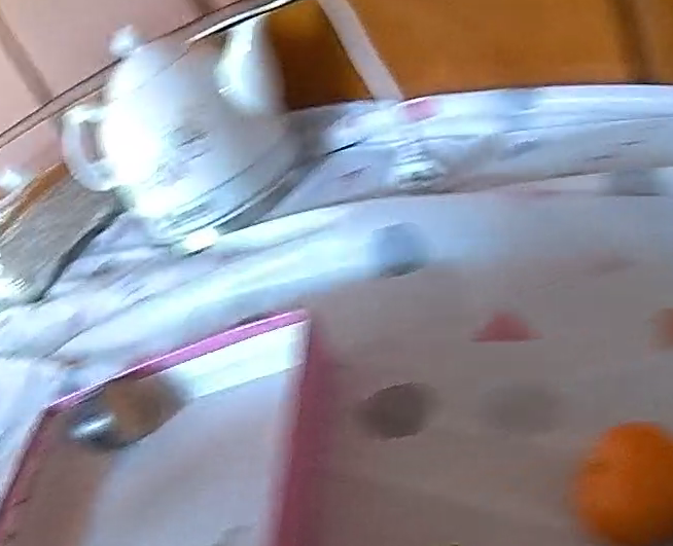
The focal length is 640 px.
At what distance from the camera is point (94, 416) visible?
31.6 cm

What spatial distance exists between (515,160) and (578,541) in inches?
11.21

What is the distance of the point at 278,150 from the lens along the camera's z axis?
1.741 ft

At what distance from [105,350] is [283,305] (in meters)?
0.160

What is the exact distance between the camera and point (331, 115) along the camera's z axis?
1.856 feet

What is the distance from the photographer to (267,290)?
0.398 m

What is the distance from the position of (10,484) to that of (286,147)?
34.7cm

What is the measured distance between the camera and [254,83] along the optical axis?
0.492 m

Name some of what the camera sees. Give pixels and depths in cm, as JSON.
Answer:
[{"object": "pink-edged shallow box", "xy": [294, 518], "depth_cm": 21.8}]

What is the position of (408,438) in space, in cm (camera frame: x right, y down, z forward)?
(2.9, 6.8, 25.3)

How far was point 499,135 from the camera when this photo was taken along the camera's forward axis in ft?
1.493

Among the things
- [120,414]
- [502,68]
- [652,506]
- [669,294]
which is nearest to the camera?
[652,506]

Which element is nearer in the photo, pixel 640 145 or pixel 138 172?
pixel 640 145

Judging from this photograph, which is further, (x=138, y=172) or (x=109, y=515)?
(x=138, y=172)

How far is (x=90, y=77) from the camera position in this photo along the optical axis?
0.757 m

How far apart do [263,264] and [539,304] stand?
0.180 meters

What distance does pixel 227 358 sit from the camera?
1.075ft

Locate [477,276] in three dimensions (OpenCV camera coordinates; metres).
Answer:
(0.073, 0.000, 0.326)
